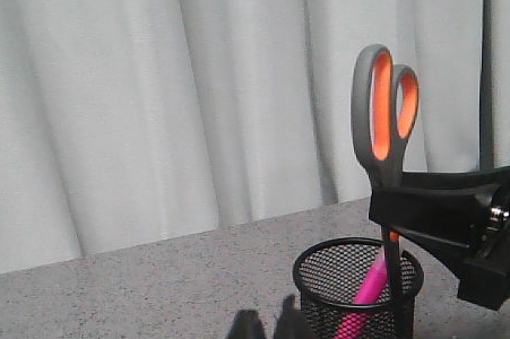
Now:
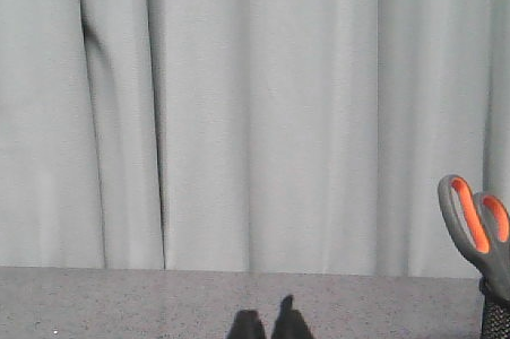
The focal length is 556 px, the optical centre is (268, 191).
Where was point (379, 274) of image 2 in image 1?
[223, 225]
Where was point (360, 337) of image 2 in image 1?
[209, 323]
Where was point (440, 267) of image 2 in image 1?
[282, 205]
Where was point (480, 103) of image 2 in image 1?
[297, 30]
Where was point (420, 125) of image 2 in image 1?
[239, 66]
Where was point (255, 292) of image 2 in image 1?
[90, 286]
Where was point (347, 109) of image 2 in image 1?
[154, 62]
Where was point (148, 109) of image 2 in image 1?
out of view
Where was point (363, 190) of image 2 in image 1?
[190, 146]
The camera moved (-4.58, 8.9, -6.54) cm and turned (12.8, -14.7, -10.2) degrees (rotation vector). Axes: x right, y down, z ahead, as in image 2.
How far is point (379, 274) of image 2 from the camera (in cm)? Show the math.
Same point in image 1: (223, 225)
Lens distortion: small
Without the rotation = (223, 225) rotated by (-12.8, 14.7, 10.2) degrees = (350, 359)
Shift in y = 359 - 274 = 85 px
Pixels from centre = 359 - 191 = 168 px
Depth = (focal length * move down - pixels from centre * move ahead) / shift = (556 * 8.9 - 168 * (-6.54)) / 85 = (4948.4 - (-1098.72)) / 85 = 6047.12 / 85 = 71.1 cm
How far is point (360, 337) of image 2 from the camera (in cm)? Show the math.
Same point in image 1: (209, 323)
Lens distortion: small
Without the rotation = (209, 323) rotated by (-12.8, 14.7, 10.2) degrees = (317, 463)
Shift in y = 463 - 337 = 126 px
Pixels from centre = 463 - 191 = 272 px
Depth = (focal length * move down - pixels from centre * move ahead) / shift = (556 * 8.9 - 272 * (-6.54)) / 126 = (4948.4 - (-1778.88)) / 126 = 6727.28 / 126 = 53.4 cm
